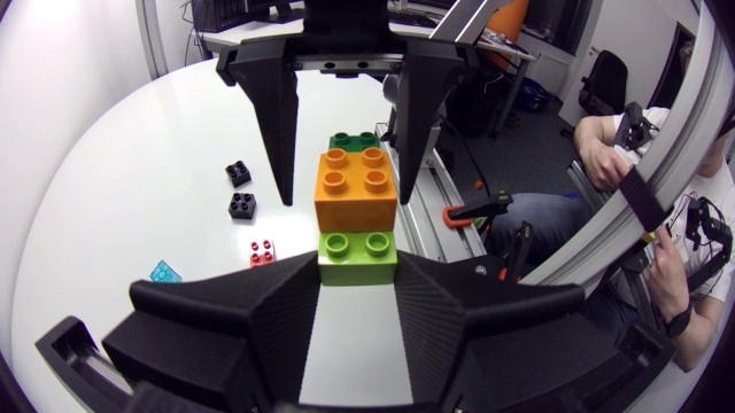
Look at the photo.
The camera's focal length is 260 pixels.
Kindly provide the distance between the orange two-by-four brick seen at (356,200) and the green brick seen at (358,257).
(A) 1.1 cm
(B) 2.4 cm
(B) 2.4 cm
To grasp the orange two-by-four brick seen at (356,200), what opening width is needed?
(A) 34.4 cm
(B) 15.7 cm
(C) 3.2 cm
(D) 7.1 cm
(C) 3.2 cm
